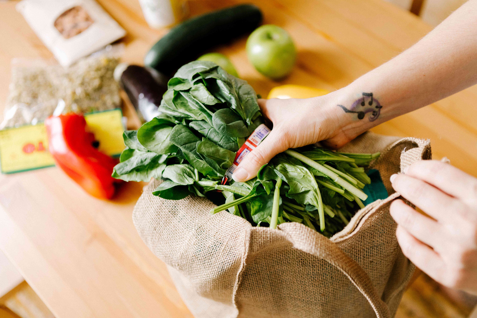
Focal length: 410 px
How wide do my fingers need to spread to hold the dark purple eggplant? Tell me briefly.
Somewhere near 61 mm.
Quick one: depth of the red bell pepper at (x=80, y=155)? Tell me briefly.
It's about 524 mm away.
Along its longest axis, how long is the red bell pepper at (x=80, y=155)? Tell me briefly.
Approximately 132 mm.
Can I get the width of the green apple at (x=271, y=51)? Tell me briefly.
Maybe 70 mm.
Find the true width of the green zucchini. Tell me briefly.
Approximately 56 mm.
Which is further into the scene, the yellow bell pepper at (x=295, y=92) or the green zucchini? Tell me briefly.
I think the green zucchini.
